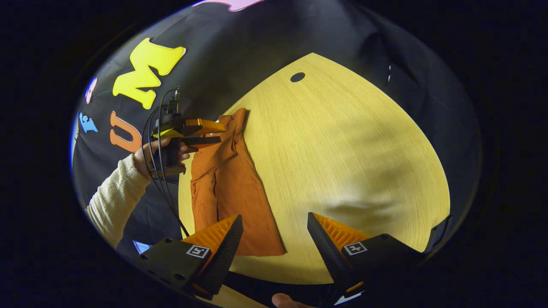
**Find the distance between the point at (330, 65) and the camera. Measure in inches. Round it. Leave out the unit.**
12

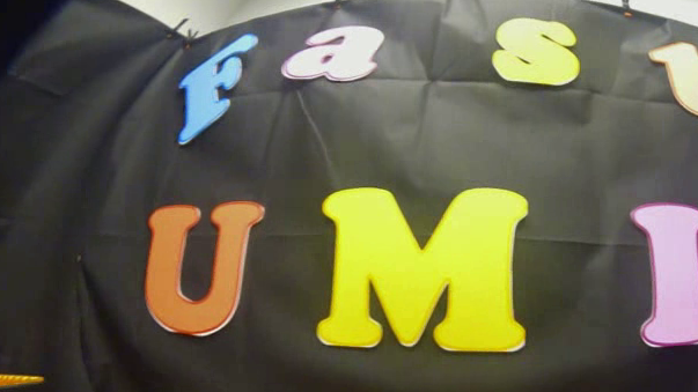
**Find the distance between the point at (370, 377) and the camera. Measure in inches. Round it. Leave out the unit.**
23

